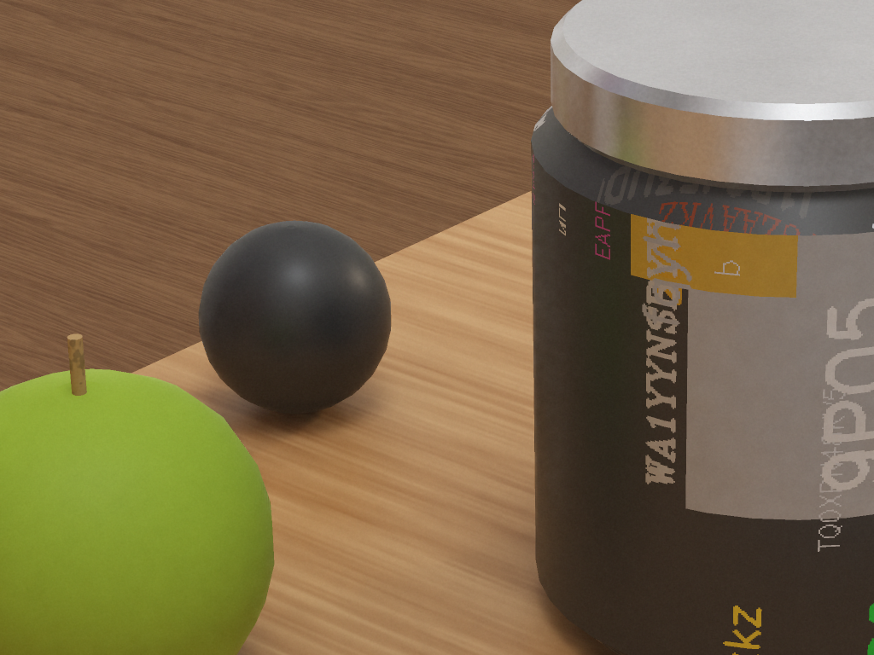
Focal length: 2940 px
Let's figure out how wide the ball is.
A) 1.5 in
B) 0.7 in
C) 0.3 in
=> A
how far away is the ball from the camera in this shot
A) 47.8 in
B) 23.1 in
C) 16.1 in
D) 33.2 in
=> B
